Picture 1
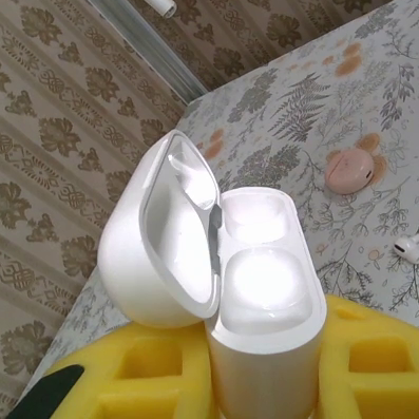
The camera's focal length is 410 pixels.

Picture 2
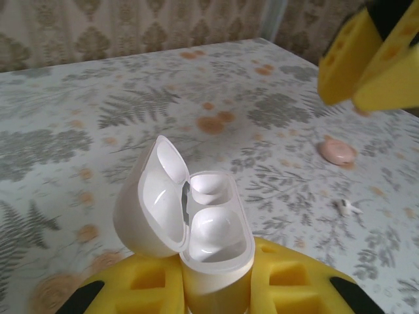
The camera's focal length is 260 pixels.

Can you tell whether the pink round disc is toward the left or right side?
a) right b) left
a
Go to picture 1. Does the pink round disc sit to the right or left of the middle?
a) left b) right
b
